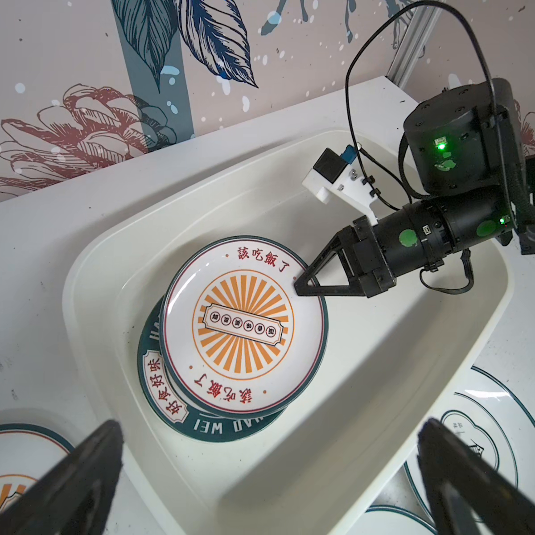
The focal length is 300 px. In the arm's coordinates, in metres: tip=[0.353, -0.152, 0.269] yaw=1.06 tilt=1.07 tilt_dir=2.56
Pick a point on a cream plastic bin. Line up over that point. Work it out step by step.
Cream plastic bin: pixel (94, 324)
Spot straight below the gripper: (234, 467)
Gap right in the image ≈ -0.148 m
Gap up in the image ≈ 0.110 m
Image right, in the arm's axes = (cos(yaw), sin(yaw)) = (cos(1.06), sin(1.06)) = (0.489, 0.872)
Image up, in the arm's axes = (-sin(yaw), cos(yaw)) = (-0.872, 0.489)
Move = gap right × image right + gap up × image up = -0.148 × (0.489, 0.872) + 0.110 × (-0.872, 0.489) = (-0.168, -0.075) m
New position = tip + move = (0.353, -0.152) + (-0.168, -0.075) = (0.185, -0.227) m
Length of the move = √((-0.168)² + (-0.075)²) = 0.184 m
Lined up to begin with (within 0.02 m)? 0.184 ≥ 0.02, so no
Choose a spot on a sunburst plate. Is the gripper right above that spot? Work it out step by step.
Sunburst plate: pixel (243, 324)
Spot straight below the gripper: (234, 467)
Gap right in the image ≈ 0.001 m
Gap up in the image ≈ 0.125 m
Image right, in the arm's axes = (cos(yaw), sin(yaw)) = (cos(1.06), sin(1.06)) = (0.489, 0.872)
Image up, in the arm's axes = (-sin(yaw), cos(yaw)) = (-0.872, 0.489)
Move = gap right × image right + gap up × image up = 0.001 × (0.489, 0.872) + 0.125 × (-0.872, 0.489) = (-0.109, 0.062) m
New position = tip + move = (0.353, -0.152) + (-0.109, 0.062) = (0.244, -0.090) m
Length of the move = √((-0.109)² + 0.062²) = 0.125 m
Lined up (within 0.02 m)? 0.125 ≥ 0.02, so no
